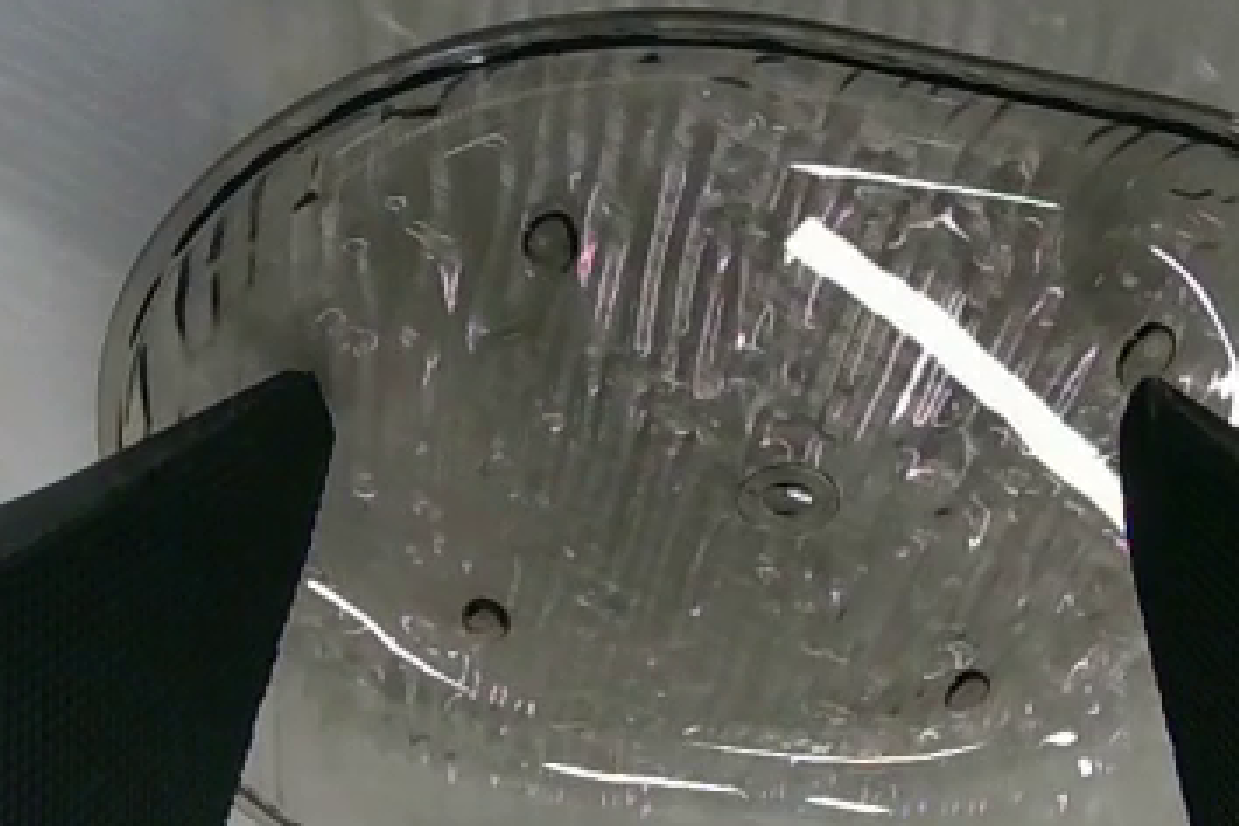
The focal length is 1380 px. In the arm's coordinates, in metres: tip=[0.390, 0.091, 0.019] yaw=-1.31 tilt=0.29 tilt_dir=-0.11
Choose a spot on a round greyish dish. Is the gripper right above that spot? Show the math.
Round greyish dish: pixel (726, 337)
Going straight down, the gripper lands at: (714, 397)
Offset right in the picture ≈ 0.001 m
Offset up in the picture ≈ 0.008 m
Picture right, in the arm's axes = (cos(yaw), sin(yaw)) = (cos(-1.31), sin(-1.31)) = (0.258, -0.966)
Picture up, in the arm's axes = (-sin(yaw), cos(yaw)) = (0.966, 0.258)
Move = offset right × picture right + offset up × picture up = 0.001 × (0.258, -0.966) + 0.008 × (0.966, 0.258) = (0.008, 0.001) m
New position = tip + move = (0.390, 0.091) + (0.008, 0.001) = (0.398, 0.092) m
Distance to move = √(0.008² + 0.001²) = 0.008 m
Lined up (within 0.02 m)? 0.008 < 0.02, so yes
